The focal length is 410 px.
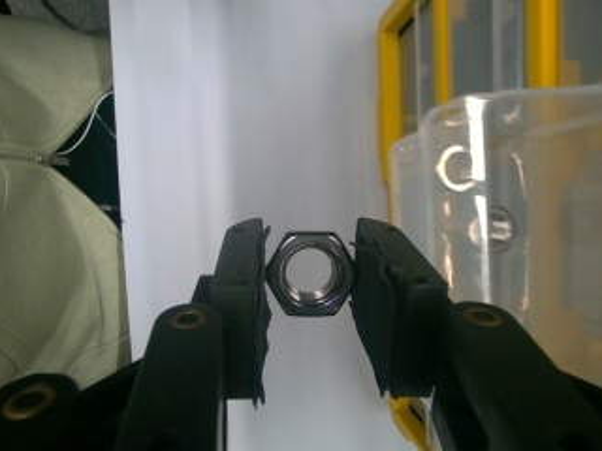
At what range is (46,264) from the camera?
0.365 m

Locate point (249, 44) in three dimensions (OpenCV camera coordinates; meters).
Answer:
(-0.050, -0.174, 0.388)

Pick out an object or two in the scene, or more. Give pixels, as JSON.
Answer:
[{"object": "steel hex nut", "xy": [309, 273]}, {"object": "clear plastic drawer", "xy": [554, 217]}]

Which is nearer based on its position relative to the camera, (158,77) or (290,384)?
(158,77)

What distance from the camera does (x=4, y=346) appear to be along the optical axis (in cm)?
33.9

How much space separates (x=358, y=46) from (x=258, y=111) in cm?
11.8

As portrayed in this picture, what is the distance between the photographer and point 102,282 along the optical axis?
1.350 ft

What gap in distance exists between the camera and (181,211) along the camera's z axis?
38.7cm

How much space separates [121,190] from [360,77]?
25.6 cm

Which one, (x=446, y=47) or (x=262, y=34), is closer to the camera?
(x=446, y=47)

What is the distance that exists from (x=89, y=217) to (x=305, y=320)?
0.238 meters

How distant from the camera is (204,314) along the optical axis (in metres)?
0.070

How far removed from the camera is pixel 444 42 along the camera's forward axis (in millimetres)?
292

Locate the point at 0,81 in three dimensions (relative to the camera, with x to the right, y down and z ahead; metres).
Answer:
(-0.282, -0.135, 0.363)

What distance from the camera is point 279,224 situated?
1.321 ft

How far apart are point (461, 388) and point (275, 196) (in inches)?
13.38

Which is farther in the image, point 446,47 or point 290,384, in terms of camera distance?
point 290,384

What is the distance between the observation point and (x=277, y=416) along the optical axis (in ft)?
1.356
